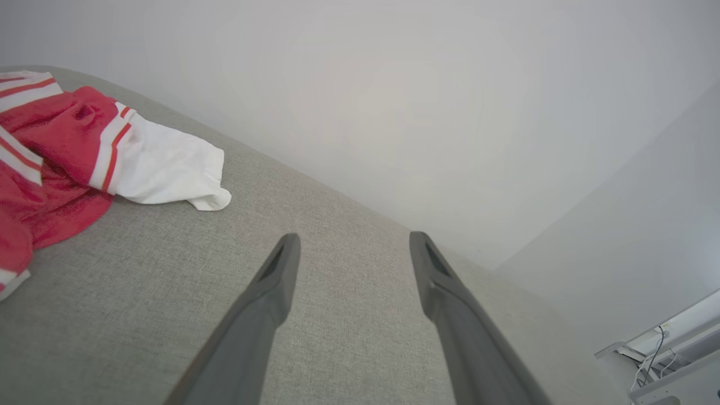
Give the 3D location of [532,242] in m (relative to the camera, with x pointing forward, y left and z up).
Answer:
(0.769, -0.484, -0.132)

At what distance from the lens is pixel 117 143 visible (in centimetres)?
21.5

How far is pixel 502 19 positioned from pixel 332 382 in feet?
1.875

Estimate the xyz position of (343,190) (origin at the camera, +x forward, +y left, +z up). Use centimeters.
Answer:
(64.4, 3.6, 0.9)

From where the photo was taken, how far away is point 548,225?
738mm

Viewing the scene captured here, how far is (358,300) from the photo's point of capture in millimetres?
271

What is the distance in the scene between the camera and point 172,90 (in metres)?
0.506

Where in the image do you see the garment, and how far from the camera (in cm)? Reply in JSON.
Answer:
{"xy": [62, 146], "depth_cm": 17.1}

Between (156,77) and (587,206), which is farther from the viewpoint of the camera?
(587,206)

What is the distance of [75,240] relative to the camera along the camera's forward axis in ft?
0.598

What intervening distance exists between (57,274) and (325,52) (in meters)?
0.455

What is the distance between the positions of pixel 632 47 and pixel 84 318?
84.3 cm

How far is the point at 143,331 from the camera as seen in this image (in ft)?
0.546

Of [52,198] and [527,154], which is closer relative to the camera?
[52,198]

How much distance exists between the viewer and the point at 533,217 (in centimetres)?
71.9

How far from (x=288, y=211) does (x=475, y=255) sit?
637 millimetres

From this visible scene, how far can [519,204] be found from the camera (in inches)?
27.29

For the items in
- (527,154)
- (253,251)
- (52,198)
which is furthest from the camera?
(527,154)
